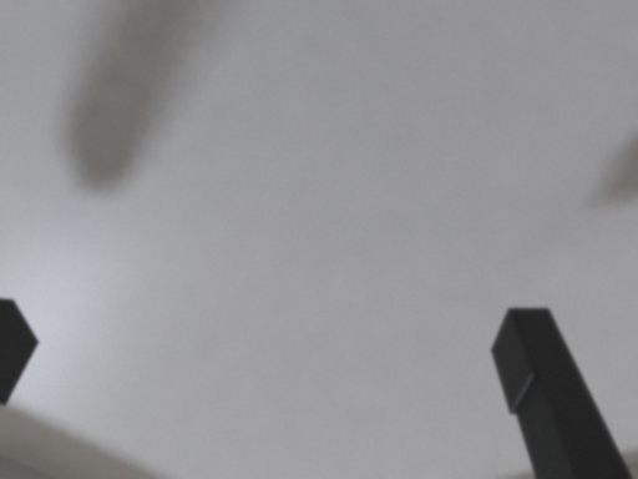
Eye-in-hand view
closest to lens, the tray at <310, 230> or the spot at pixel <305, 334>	the tray at <310, 230>
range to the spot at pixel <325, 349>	130 mm
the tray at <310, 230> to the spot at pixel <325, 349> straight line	42 mm
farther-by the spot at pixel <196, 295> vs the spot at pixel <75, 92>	34 mm
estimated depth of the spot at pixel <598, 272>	108 mm
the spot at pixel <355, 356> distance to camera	131 mm
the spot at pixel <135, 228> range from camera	101 mm
